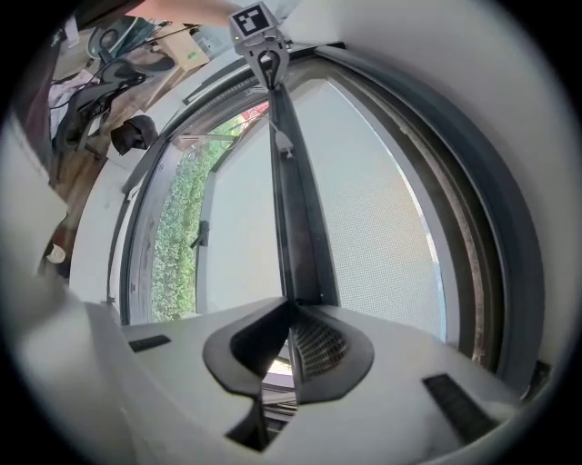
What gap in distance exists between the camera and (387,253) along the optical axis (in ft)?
0.620

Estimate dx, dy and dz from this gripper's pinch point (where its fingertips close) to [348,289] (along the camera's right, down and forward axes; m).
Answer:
(0.100, 0.043, 0.096)

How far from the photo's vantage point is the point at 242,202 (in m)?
0.468

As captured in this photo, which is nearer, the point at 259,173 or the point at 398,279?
the point at 398,279

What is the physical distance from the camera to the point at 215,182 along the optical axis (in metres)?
0.698

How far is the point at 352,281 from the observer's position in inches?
7.95

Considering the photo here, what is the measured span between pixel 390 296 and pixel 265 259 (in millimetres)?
278

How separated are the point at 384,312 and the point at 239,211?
480mm

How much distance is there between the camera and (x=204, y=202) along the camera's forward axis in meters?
0.639

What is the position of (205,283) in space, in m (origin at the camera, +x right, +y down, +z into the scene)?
(-0.371, 0.236, 0.521)

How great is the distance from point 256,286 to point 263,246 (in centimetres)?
10.8

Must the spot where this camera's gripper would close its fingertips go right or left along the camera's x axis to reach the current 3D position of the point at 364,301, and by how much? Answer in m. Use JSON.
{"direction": "right", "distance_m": 0.120}

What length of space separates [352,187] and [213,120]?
0.647 meters

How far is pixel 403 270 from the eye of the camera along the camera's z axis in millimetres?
171

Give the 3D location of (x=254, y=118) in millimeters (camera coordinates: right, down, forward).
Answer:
(-161, -487, 492)

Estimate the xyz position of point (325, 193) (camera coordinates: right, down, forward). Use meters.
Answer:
(0.068, -0.072, 0.265)

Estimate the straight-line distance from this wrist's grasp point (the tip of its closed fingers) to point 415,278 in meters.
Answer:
0.199

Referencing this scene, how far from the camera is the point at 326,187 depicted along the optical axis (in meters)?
0.267

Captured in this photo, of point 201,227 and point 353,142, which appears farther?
point 201,227

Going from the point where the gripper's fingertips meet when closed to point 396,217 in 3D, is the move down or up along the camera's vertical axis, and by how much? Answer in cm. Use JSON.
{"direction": "up", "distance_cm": 7.3}

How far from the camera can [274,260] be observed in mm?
326

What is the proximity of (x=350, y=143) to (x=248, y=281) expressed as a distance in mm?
435

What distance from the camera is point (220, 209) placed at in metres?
0.565

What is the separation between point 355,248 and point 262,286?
0.241 metres

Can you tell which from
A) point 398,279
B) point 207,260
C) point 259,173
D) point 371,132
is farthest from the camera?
point 207,260

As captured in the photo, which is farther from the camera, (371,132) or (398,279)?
(371,132)

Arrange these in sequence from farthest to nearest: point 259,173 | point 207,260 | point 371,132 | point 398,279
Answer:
point 207,260 > point 259,173 > point 371,132 > point 398,279
